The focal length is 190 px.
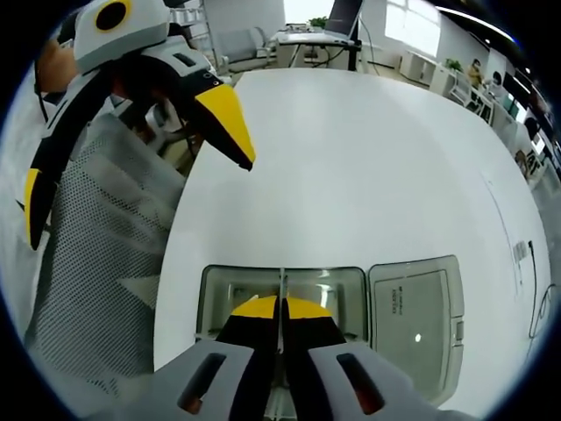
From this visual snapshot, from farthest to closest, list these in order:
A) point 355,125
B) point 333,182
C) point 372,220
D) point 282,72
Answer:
point 282,72 > point 355,125 > point 333,182 > point 372,220

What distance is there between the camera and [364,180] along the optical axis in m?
0.215

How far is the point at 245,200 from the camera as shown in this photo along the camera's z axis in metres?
0.211

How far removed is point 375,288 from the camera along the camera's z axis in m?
0.122

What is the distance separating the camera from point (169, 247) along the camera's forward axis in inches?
7.29

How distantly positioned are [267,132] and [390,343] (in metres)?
0.312

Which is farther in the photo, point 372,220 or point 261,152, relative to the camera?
point 261,152

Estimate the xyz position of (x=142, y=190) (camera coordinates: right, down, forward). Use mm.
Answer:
(-174, -29, 184)

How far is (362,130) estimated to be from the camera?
0.888 ft

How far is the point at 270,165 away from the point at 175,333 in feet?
0.754

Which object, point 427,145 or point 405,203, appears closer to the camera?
point 405,203

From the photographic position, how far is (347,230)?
0.602 ft

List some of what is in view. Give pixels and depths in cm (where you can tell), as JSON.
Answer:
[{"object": "table", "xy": [351, 158], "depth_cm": 23.6}, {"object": "open plastic box", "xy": [208, 303], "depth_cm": 11.7}, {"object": "clear divider", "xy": [282, 279]}]

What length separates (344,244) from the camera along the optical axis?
0.176m

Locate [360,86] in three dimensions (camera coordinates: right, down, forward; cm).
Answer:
(21.7, -34.9, 38.4)

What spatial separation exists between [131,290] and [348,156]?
327mm

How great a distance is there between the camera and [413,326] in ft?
0.343

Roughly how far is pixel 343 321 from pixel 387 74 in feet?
14.887
